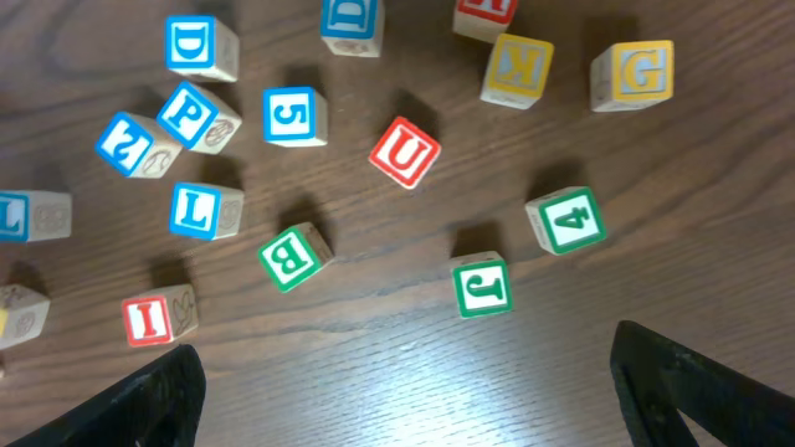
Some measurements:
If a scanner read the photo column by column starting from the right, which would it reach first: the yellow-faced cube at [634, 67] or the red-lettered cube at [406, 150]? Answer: The yellow-faced cube.
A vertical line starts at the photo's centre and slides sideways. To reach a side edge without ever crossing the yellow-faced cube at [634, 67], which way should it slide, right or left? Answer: Left.
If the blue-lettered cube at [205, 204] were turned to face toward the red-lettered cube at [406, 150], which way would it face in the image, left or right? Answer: Right.
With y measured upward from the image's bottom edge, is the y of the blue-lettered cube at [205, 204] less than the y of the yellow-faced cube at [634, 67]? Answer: Yes.
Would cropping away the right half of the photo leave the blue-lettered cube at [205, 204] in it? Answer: Yes.
